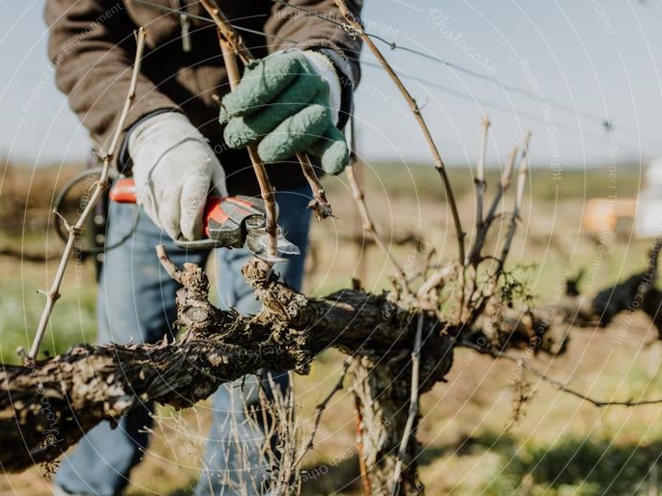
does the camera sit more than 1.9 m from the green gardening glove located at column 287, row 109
No.
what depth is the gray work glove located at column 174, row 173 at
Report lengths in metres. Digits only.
1.35
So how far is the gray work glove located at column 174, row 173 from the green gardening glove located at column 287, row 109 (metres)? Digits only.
0.21
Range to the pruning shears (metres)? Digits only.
1.28
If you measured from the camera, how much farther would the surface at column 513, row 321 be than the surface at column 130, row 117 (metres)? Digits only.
0.23
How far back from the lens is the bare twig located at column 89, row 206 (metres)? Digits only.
1.30
